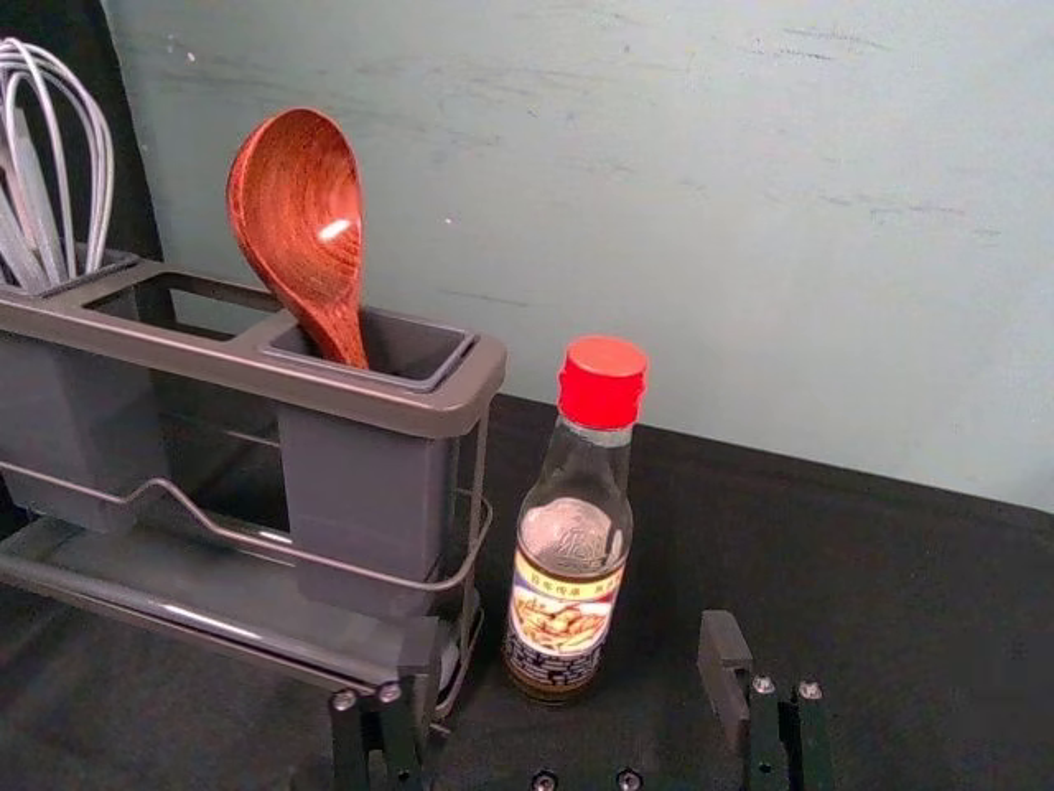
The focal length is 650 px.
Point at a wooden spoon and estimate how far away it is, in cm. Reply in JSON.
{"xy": [293, 201], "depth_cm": 23.1}
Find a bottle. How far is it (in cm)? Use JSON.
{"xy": [577, 518], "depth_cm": 24.3}
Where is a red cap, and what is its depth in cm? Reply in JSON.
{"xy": [601, 378], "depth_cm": 21.5}
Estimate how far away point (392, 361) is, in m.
0.26
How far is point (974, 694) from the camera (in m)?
0.32
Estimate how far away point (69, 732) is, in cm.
25.9
